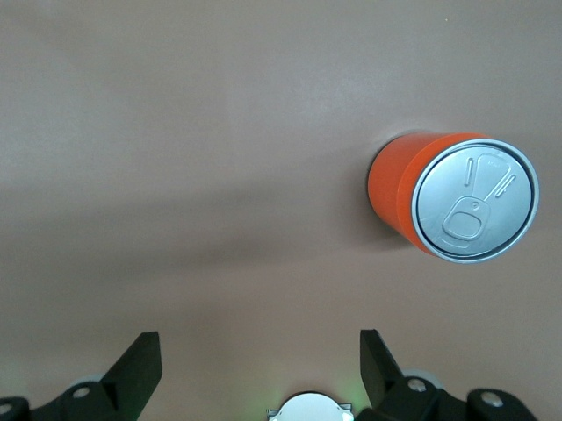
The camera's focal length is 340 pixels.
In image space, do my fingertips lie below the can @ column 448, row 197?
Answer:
yes
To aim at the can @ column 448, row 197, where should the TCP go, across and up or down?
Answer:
230 mm right, 45 mm up
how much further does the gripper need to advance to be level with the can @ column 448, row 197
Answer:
around 285 mm
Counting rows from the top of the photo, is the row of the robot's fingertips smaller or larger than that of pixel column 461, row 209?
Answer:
larger
